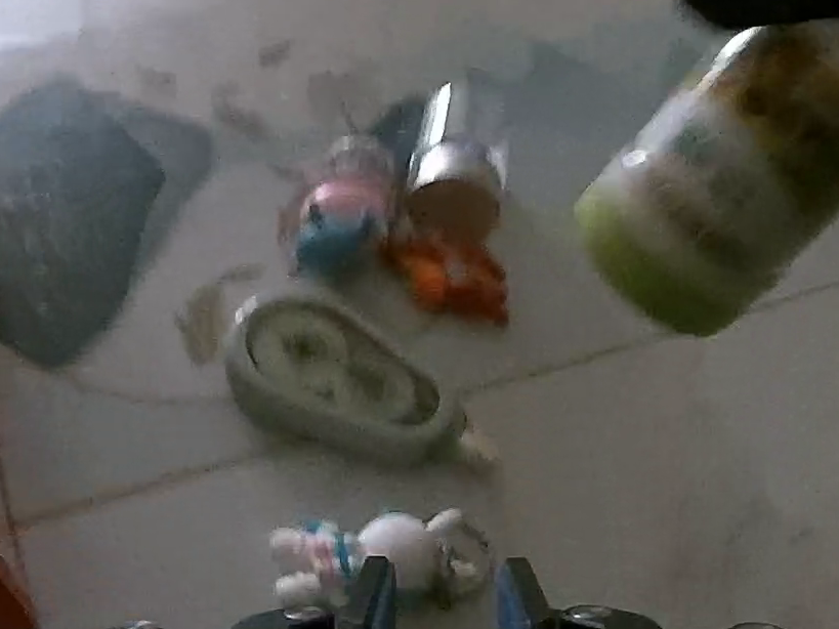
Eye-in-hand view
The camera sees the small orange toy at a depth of 0.291 m.
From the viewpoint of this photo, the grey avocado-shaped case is 0.254 m away.
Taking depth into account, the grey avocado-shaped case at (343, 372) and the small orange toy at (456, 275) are 0.065 m apart.
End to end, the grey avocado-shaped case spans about 0.083 m.
